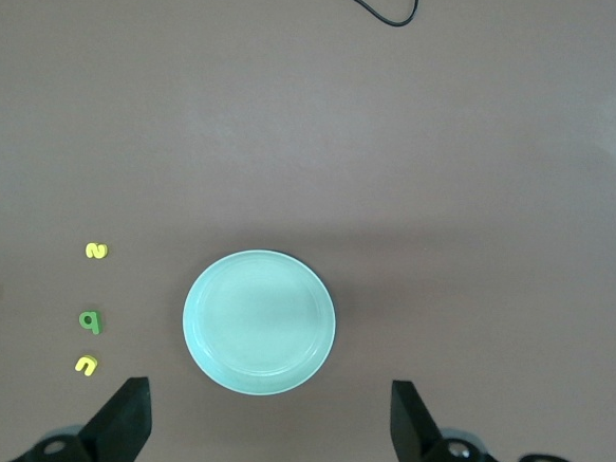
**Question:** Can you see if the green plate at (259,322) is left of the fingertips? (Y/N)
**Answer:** Y

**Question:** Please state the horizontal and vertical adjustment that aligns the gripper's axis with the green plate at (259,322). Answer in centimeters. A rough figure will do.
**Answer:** 4cm to the left / 9cm down

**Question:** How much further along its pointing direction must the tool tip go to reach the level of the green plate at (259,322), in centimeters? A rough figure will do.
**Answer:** 38cm

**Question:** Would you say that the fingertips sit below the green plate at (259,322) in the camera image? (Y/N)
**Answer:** Y

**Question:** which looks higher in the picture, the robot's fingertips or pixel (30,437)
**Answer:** the robot's fingertips

